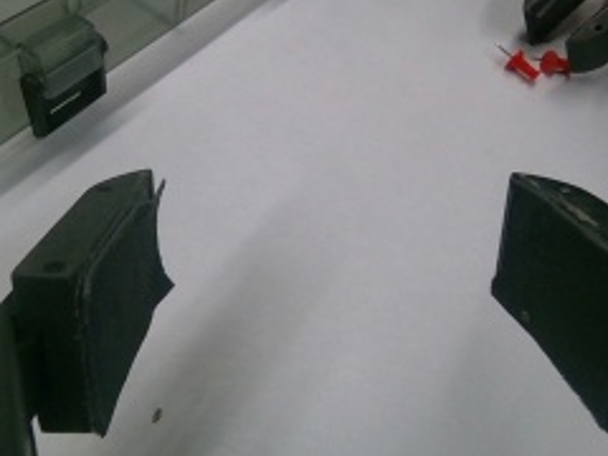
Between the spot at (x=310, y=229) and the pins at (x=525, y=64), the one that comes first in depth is the spot at (x=310, y=229).
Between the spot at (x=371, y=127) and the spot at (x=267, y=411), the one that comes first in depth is the spot at (x=267, y=411).
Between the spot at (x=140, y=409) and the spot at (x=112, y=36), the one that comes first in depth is the spot at (x=140, y=409).
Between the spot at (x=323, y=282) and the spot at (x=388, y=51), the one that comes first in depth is the spot at (x=323, y=282).
